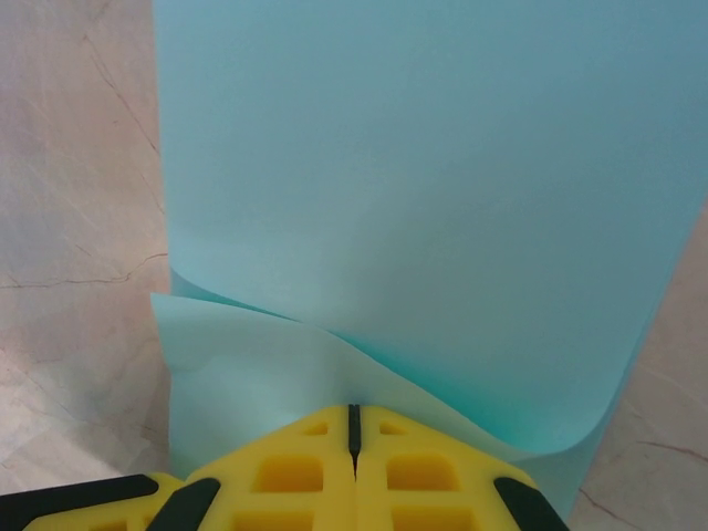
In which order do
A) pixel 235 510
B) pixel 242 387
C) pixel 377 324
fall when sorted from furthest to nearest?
pixel 242 387
pixel 377 324
pixel 235 510

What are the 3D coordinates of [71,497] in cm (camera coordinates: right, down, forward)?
(-6.5, 5.4, 10.1)

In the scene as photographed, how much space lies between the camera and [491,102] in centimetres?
6.4

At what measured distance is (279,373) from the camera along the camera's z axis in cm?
9.9

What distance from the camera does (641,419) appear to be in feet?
0.221

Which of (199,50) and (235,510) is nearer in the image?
(235,510)

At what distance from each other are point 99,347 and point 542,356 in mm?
128

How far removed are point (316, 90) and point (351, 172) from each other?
0.015 meters

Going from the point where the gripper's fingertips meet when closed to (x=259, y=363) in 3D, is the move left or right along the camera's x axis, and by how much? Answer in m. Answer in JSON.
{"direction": "left", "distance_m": 0.022}

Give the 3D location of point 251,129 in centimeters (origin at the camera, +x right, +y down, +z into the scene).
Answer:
(-1.9, -2.7, 8.5)

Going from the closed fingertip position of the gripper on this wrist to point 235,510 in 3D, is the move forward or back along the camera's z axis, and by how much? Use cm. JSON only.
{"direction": "back", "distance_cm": 3.6}

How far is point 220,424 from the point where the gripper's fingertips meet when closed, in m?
0.043

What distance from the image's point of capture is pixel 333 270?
86 millimetres

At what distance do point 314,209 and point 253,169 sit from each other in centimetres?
1.6

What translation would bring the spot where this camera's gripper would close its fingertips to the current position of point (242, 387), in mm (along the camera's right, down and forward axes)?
(-27, -5, 14)

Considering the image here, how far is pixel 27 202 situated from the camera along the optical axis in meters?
0.130

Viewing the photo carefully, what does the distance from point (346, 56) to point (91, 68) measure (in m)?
0.068

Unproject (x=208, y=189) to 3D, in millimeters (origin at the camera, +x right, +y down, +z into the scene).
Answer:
(-31, -17, 95)

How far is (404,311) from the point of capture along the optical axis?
0.081 m

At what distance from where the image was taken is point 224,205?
9.4 centimetres

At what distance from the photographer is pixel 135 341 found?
0.408ft

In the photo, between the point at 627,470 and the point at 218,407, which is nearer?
the point at 627,470

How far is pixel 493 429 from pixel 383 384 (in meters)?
0.022

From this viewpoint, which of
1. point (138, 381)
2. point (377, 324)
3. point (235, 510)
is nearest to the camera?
point (235, 510)

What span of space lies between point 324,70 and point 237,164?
0.089ft

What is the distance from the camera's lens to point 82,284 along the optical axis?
0.129 metres

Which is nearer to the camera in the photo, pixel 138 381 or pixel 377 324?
pixel 377 324
